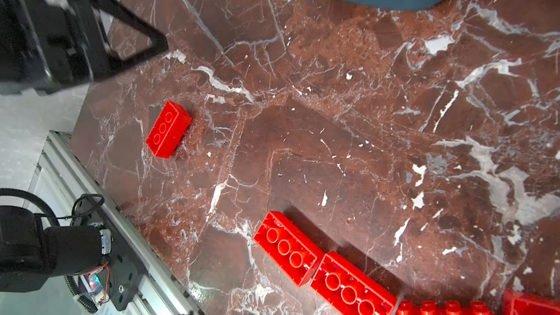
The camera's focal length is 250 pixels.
Operator: Roughly how long would you say the red lego at [174, 120] is, in centimeters? Answer in a sentence.
Robot: I'd say 7 cm.
Operator: Estimate the red lego at [174, 120]'s real width, not how big it looks in the image. [centimeters] Answer in a sentence.
Robot: I'd say 4 cm.
Operator: Checking: how far is the red lego at [174, 120] from my camera right now, in centimeters? Tell me briefly.
Robot: 32 cm or so.
